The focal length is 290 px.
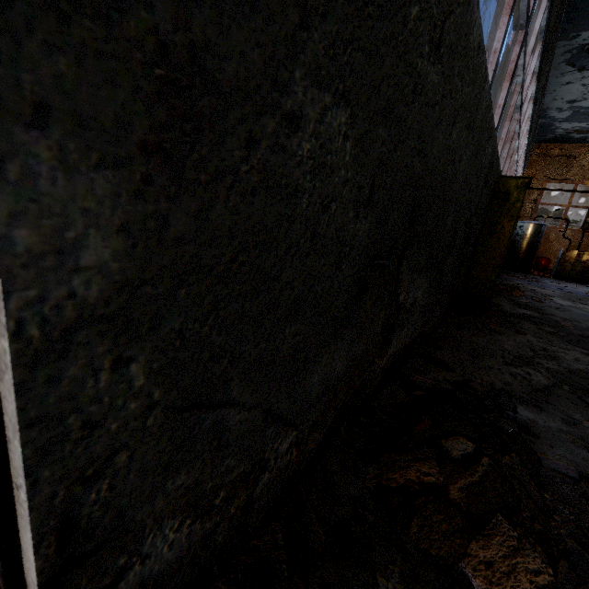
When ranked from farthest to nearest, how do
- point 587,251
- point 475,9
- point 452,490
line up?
point 587,251
point 475,9
point 452,490

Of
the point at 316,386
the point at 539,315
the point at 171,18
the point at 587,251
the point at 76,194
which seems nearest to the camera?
the point at 76,194

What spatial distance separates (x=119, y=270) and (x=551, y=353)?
17.3 feet

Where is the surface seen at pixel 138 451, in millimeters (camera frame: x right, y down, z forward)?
(-339, 341, 640)

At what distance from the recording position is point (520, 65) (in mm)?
4172

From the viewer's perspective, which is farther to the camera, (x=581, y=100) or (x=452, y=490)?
(x=581, y=100)

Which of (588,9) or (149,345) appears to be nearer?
(149,345)

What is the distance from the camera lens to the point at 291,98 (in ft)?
2.35

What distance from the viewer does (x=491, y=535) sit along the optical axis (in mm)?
1241

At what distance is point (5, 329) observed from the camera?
412 millimetres

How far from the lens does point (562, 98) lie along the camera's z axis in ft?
36.3

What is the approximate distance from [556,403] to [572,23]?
10253 millimetres

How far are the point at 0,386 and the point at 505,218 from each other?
21.5 feet

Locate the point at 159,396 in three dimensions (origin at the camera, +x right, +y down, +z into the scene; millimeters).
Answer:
(-295, 223, 645)

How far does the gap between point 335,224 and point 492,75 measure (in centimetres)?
294

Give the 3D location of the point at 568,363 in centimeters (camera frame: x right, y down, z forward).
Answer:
(352, 88, 378)

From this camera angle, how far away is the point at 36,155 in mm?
382

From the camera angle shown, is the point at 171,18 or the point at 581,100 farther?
the point at 581,100

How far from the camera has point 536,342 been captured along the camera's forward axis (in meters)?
4.40

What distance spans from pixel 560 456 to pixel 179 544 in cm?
249

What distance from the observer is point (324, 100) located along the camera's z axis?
82 centimetres

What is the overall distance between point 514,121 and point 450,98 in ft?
18.4

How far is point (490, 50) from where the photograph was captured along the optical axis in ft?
8.77
